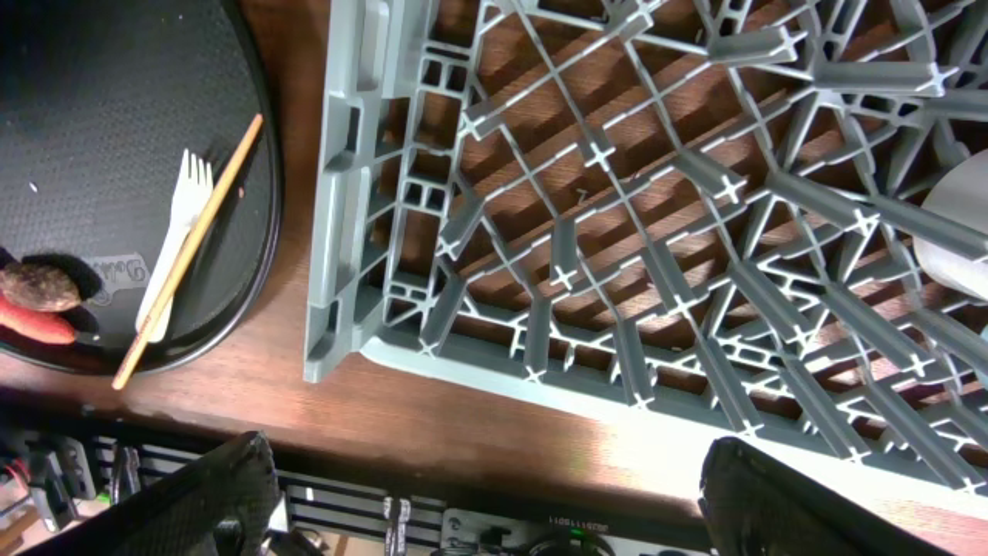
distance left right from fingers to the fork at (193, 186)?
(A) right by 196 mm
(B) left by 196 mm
(B)
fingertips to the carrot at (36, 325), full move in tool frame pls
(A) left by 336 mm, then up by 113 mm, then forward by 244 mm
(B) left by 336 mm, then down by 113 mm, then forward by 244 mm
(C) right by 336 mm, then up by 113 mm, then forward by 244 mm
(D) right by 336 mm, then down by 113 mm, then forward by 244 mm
(B)
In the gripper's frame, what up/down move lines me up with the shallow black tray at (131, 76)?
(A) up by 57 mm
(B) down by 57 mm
(A)
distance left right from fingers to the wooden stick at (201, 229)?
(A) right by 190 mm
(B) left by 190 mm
(B)
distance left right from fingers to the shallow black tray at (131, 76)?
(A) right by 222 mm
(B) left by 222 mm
(B)
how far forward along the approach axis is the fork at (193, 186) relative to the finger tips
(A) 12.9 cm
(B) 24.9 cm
(B)
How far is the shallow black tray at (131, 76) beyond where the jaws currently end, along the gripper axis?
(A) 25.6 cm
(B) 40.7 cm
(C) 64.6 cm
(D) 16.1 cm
(A)
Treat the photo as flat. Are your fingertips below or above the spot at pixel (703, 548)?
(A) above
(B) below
(A)
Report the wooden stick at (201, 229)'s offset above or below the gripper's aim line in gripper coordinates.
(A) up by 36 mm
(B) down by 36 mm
(B)
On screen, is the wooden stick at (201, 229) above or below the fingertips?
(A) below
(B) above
(B)
